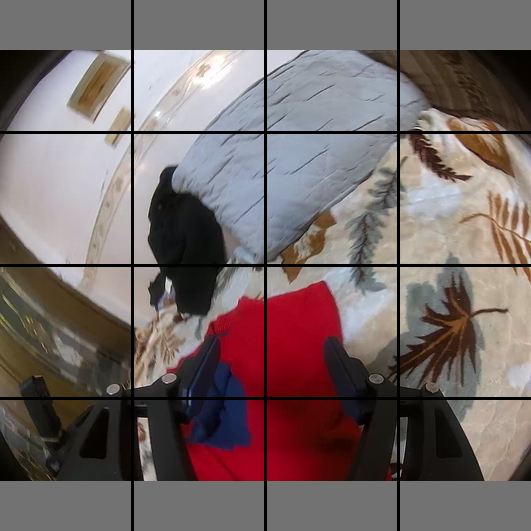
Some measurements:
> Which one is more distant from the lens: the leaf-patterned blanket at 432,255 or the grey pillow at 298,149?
The grey pillow is more distant.
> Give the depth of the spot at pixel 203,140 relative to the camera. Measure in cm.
Maybe 36.0 cm.
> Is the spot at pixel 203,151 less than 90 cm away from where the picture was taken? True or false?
True.
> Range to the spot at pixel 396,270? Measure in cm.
I'd estimate 19.1 cm.
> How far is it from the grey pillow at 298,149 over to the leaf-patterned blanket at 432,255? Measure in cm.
Just about 26.5 cm.
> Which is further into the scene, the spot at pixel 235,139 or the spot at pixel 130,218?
That would be the spot at pixel 130,218.
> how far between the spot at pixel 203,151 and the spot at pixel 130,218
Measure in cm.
I'd say 63.7 cm.
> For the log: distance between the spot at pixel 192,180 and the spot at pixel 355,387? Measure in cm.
Around 46.1 cm.
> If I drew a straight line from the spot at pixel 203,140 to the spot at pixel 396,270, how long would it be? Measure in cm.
I get 45.3 cm.
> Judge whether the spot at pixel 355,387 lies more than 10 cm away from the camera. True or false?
False.
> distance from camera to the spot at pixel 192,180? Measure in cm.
Around 38.4 cm.
